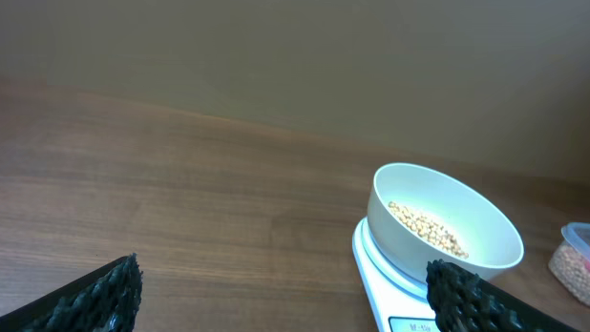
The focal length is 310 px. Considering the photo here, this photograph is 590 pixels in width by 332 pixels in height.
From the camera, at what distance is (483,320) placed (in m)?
0.074

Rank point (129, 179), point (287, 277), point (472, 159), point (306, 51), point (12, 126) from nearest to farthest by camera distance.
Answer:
point (287, 277)
point (129, 179)
point (12, 126)
point (306, 51)
point (472, 159)

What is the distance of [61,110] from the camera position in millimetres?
485

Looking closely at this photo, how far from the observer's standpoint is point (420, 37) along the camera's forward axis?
0.571 meters

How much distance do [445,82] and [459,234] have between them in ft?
1.168

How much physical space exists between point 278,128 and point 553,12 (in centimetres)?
55.8

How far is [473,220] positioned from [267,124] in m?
0.403

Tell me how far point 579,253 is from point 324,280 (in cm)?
36.4

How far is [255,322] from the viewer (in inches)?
11.20

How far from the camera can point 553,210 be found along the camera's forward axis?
66.5cm

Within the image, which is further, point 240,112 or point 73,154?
point 240,112

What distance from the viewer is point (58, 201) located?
33.7cm

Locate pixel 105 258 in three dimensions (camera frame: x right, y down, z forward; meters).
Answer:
(-0.184, 0.089, 0.296)

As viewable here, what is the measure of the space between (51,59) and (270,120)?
394 millimetres

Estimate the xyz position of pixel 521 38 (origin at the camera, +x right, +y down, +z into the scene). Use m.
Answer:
(0.437, -0.246, 0.594)

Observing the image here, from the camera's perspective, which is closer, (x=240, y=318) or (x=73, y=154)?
(x=240, y=318)

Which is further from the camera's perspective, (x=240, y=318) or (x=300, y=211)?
(x=300, y=211)

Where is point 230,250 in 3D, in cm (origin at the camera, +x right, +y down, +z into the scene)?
(-7.2, 9.4, 34.6)

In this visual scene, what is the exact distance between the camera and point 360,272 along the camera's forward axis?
357mm

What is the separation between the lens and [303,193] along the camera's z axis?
473 mm

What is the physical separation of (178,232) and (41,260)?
0.400ft

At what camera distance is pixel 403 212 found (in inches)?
15.53

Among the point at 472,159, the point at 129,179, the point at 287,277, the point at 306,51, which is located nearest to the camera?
the point at 287,277
